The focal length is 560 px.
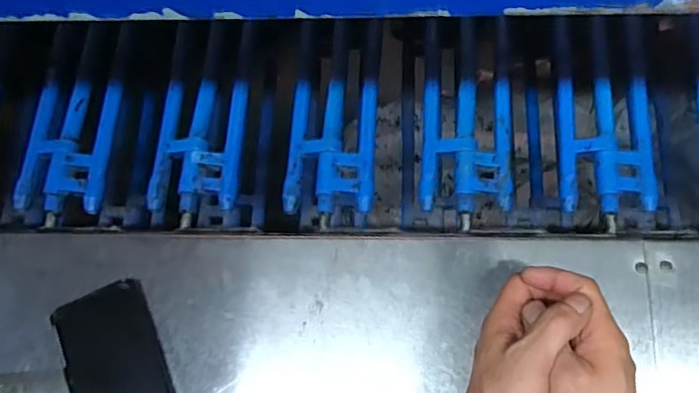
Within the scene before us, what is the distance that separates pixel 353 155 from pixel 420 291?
0.567ft

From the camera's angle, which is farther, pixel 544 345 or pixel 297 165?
pixel 297 165

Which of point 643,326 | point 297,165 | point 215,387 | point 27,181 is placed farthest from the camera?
point 27,181

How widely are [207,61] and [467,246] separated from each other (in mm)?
370

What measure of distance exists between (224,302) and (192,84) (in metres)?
0.273

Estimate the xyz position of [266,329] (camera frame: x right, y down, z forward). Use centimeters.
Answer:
(-7.2, 12.0, 51.0)

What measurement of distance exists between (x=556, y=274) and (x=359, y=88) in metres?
0.340

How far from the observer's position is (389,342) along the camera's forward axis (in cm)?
48.7

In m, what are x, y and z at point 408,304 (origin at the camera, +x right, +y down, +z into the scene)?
(0.053, 0.097, 0.495)

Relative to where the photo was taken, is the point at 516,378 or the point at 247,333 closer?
the point at 516,378

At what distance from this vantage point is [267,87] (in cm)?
86.6

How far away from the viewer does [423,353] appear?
18.87 inches

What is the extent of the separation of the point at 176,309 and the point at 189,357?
1.86 inches

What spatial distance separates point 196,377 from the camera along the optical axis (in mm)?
511

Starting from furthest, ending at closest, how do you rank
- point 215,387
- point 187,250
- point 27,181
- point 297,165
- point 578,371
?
1. point 27,181
2. point 297,165
3. point 187,250
4. point 215,387
5. point 578,371

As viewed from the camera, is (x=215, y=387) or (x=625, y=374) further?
(x=215, y=387)

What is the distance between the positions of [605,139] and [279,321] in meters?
0.367

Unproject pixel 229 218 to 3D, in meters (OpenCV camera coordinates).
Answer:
(-0.167, 0.034, 0.834)

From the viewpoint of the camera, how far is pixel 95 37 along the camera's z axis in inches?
27.74

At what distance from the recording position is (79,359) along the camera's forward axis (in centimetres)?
53.0

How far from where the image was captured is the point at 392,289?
0.503m

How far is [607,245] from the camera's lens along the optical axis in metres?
0.487

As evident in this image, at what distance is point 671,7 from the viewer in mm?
169
